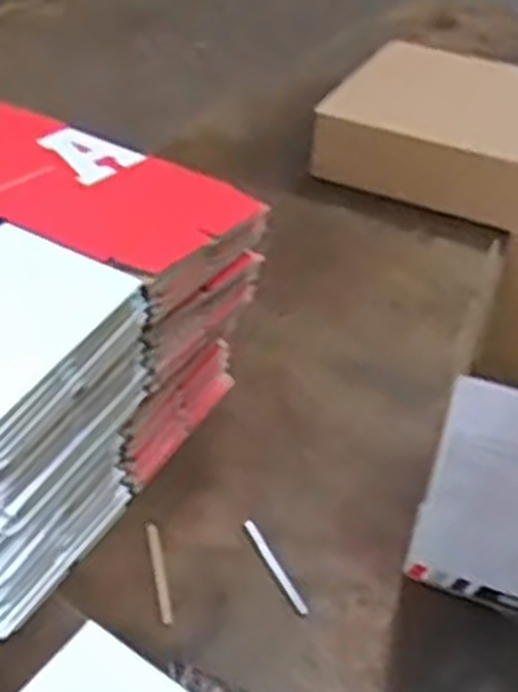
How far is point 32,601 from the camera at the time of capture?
0.677 meters

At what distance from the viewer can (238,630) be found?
0.685m

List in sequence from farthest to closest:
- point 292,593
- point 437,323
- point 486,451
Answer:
point 437,323, point 292,593, point 486,451

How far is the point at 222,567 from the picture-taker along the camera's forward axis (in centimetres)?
73.0

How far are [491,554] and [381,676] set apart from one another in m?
0.116

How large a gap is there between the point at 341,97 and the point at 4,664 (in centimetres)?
99.9

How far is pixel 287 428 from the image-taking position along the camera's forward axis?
85.2 cm

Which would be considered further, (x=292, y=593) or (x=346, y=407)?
(x=346, y=407)

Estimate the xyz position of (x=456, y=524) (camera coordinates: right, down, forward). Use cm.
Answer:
(13.9, 12.6, 68.4)

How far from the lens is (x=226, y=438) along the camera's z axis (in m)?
0.847

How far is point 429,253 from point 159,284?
47.4 cm

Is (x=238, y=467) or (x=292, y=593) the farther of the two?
(x=238, y=467)

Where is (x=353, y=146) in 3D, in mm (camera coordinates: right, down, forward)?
(107, -228, 1140)

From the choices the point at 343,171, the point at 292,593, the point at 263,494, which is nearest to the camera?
the point at 292,593

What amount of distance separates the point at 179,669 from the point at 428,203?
0.650 m

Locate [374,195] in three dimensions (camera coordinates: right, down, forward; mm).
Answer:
(134, -174, 1162)

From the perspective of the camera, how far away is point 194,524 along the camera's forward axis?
0.763 m

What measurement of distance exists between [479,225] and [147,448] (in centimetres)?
51.1

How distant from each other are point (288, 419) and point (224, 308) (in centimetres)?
12.2

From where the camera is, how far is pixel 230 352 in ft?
3.004

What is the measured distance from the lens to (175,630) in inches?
26.77

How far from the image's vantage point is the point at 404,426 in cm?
84.9
